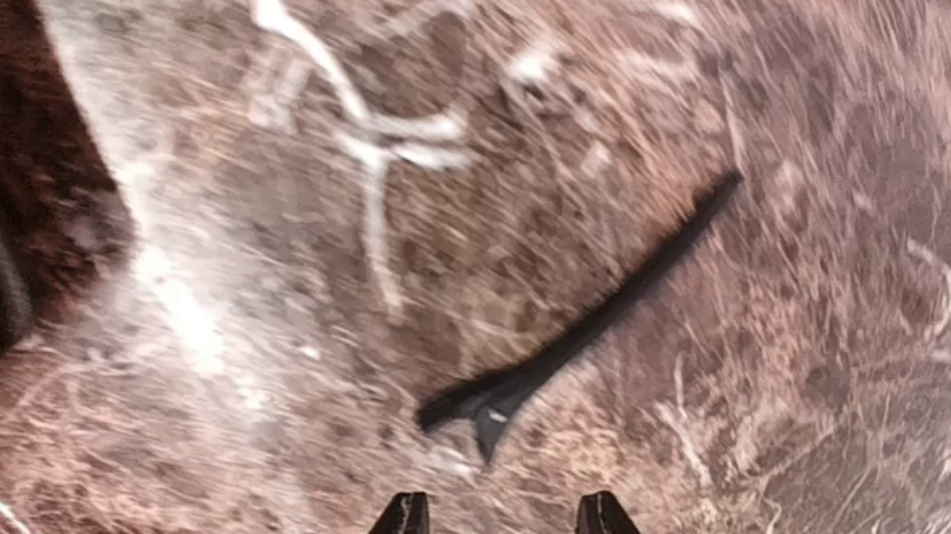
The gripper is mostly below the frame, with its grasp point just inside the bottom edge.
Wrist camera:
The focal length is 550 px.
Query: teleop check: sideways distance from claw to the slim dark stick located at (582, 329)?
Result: right: 2.3 cm
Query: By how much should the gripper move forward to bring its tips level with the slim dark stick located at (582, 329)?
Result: 7.0 cm
